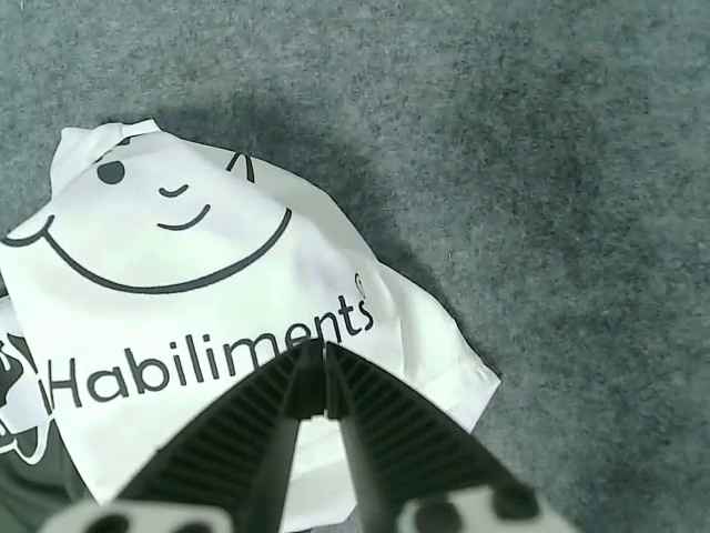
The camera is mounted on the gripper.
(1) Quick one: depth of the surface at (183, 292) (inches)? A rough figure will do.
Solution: Approx. 7 inches
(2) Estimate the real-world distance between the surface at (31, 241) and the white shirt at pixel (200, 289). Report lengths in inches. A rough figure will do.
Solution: Approx. 2 inches
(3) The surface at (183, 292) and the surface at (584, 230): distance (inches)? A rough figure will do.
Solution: Approx. 8 inches
